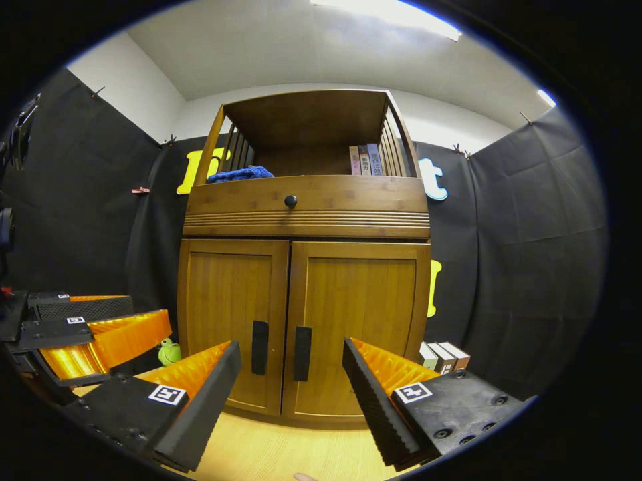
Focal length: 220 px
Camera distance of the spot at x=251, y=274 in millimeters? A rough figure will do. 418 millimeters or so.
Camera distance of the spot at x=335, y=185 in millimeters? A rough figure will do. 445 millimeters or so.
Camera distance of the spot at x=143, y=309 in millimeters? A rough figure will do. 746 millimeters or so.
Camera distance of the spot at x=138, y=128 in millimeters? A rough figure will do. 746 millimeters or so.
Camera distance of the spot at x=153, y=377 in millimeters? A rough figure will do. 62 millimeters or so.
